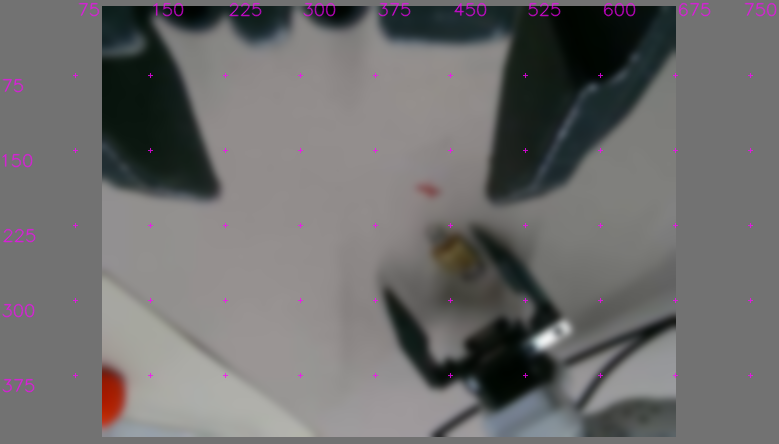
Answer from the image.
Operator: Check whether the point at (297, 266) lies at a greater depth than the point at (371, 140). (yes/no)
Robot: Yes
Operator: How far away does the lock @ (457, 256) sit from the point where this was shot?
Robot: 0.28 m
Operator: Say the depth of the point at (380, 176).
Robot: 0.25 m
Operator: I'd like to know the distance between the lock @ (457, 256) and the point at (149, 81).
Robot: 0.22 m
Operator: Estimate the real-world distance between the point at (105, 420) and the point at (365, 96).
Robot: 0.30 m
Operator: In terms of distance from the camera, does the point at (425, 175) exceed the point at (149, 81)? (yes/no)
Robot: Yes
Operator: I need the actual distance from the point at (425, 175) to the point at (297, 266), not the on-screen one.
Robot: 0.10 m
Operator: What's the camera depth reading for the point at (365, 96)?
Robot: 0.22 m
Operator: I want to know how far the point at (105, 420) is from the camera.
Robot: 0.32 m
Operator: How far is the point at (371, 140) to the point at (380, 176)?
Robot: 0.02 m
